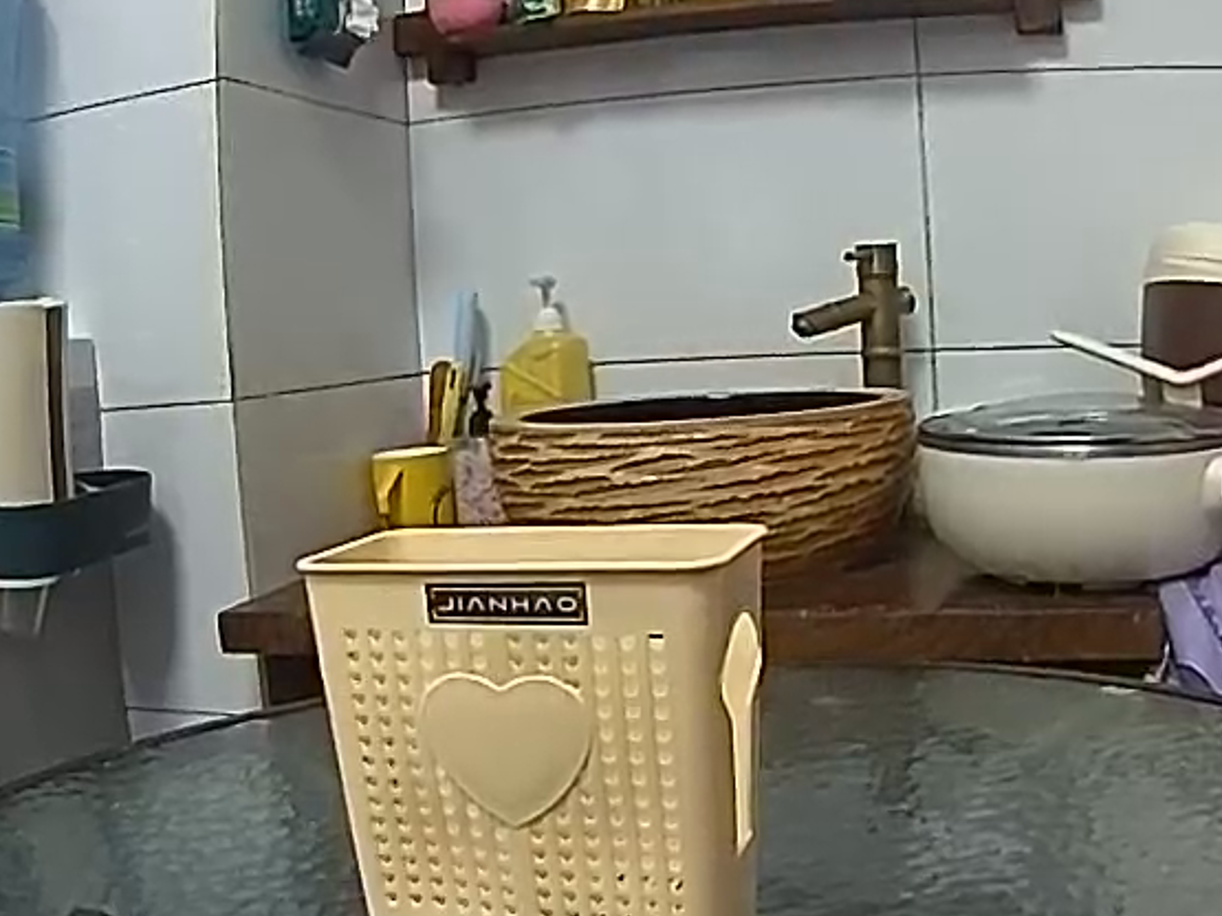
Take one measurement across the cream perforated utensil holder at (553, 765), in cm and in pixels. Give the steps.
Real size ≈ 13.6 cm
Edges: (345, 782), (757, 776)
Size in pixels = √((757 - 345)² + (782 - 776)²) = 412 px
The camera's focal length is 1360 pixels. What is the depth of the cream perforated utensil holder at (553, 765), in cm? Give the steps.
Distance = focal length · real size / size in pixels = 1360 · 13.6 / 412 = 44.9 cm
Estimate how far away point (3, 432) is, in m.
1.00
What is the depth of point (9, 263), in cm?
114.5
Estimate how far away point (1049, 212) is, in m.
1.38
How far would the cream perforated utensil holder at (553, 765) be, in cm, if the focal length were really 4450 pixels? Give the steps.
Distance = focal length · real size / size in pixels = 4450 · 13.6 / 412 = 146.9 cm
